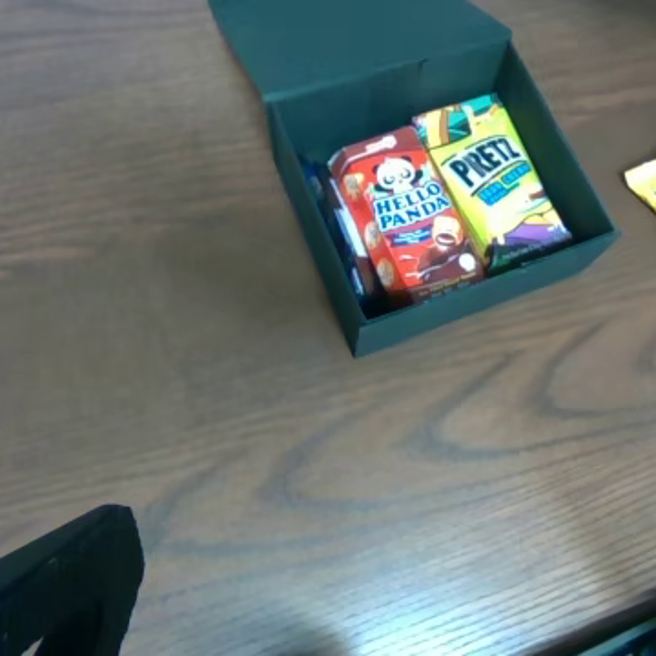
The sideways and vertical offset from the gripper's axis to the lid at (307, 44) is 0.077 m to the left and 0.069 m up.
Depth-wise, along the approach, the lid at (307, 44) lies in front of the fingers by 0.431 m.
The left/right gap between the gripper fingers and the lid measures 0.077 m to the left.
